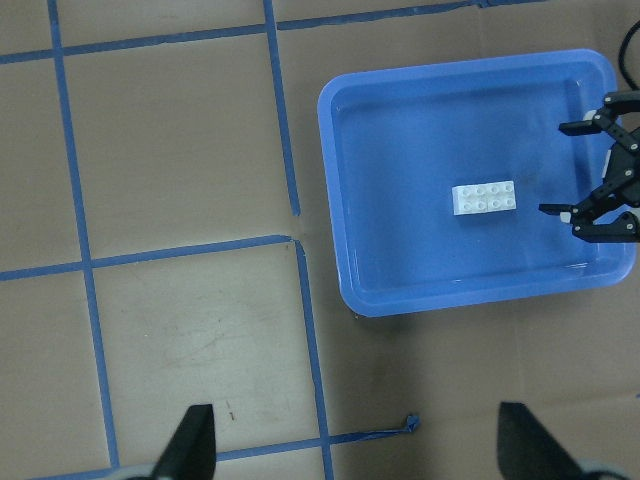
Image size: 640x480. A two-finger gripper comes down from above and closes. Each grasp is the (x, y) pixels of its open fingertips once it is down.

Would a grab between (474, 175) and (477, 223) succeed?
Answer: Yes

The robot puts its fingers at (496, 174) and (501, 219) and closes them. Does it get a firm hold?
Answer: Yes

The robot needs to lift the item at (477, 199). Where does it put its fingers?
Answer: [[478, 176], [483, 221]]

